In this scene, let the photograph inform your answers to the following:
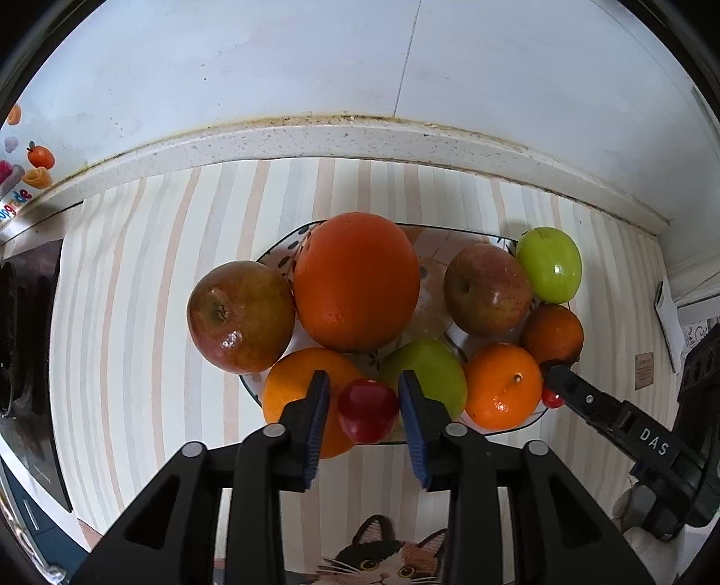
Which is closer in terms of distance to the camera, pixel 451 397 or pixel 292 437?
pixel 292 437

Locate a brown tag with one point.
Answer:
(645,371)

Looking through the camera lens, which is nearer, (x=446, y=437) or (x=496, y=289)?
(x=446, y=437)

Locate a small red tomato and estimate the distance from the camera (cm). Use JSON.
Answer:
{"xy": [368, 410], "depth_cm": 10.5}

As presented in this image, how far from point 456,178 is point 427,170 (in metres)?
0.03

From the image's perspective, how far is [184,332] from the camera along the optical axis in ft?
0.66

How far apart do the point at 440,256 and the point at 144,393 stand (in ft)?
0.95

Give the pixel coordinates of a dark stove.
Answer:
(27, 315)

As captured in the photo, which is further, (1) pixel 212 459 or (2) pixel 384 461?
(2) pixel 384 461

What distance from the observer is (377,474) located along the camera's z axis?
0.19m

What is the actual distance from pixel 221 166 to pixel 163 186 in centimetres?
7.5

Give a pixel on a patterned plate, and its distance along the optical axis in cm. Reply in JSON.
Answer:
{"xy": [279, 250], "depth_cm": 19.3}

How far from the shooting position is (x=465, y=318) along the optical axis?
17.4 centimetres

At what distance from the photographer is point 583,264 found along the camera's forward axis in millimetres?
244

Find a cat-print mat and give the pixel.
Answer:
[383,558]

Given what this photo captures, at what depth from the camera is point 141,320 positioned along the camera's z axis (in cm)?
19.8

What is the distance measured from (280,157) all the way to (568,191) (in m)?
0.34

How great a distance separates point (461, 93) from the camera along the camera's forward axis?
168 millimetres

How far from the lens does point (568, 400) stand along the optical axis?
5.24 inches

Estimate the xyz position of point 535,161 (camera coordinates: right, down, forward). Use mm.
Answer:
(185, -153, 221)

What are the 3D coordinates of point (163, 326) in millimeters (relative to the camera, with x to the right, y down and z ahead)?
(-177, 19, 200)

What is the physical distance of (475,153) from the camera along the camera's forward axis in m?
0.23
